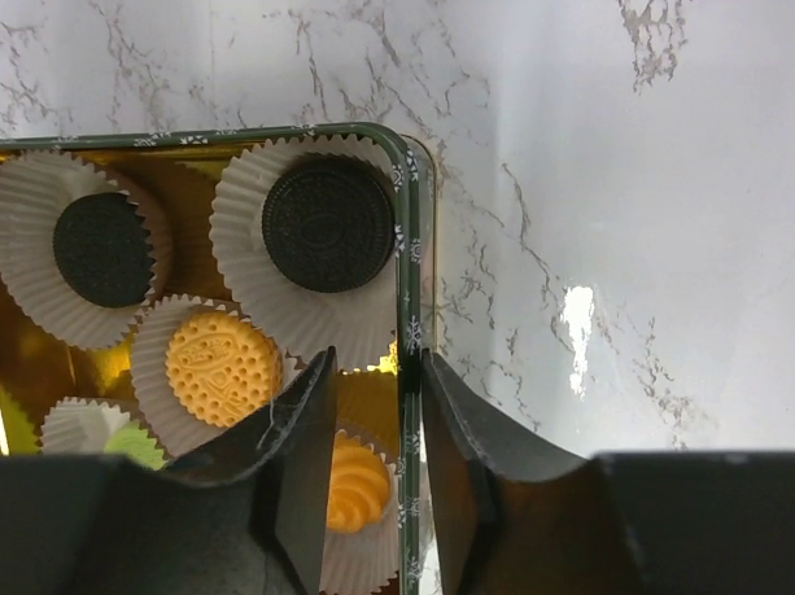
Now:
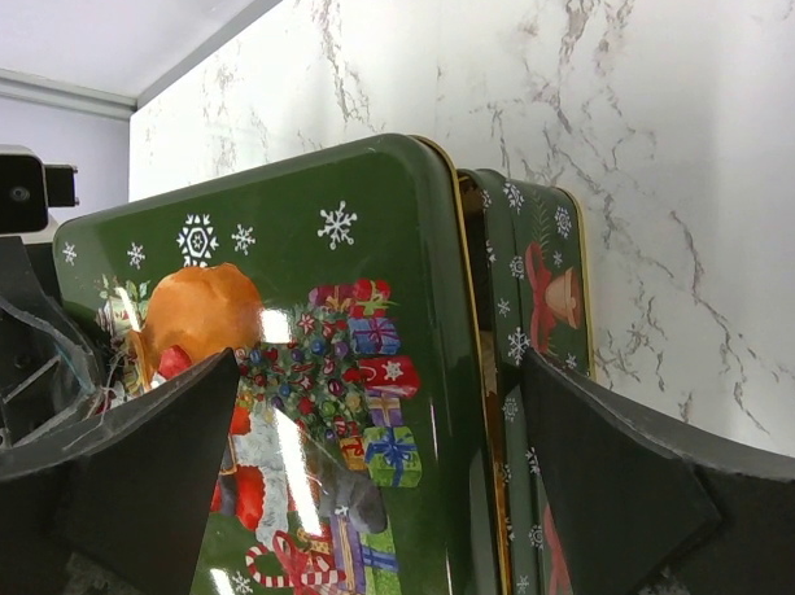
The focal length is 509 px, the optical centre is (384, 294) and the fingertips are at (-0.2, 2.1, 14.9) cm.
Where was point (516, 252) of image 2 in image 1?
[412, 232]
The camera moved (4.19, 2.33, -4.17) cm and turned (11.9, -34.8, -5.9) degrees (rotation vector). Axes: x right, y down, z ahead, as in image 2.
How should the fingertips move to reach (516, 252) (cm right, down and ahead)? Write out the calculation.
In image 1: (412, 232)
Lens distortion: small
With the camera's turn undone = (412, 232) rotated by (-11.9, 34.8, 5.9) degrees = (783, 363)
Parallax in x = 783 - 516 = 267 px
Pixels from centre = 783 - 384 = 399 px
Depth = (focal length * move right - pixels from centre * move ahead) / parallax = (509 * 4.19 - 399 * (-4.17)) / 267 = (2132.71 - (-1663.83)) / 267 = 3796.54 / 267 = 14.2 cm
Right of the camera = (x - centre x) * depth / focal length = (516 - 384) * 14.2 / 509 = 3.7 cm
Down from the camera = (y - centre y) * depth / focal length = (252 - 294) * 14.2 / 509 = -1.2 cm
From the fingertips = (right, down, depth) - fingertips = (3.7, -1.2, 14.2) - (-0.2, 2.1, 14.9) = (3.9, -3.3, -0.7) cm
Is that point where the fingertips would close? no
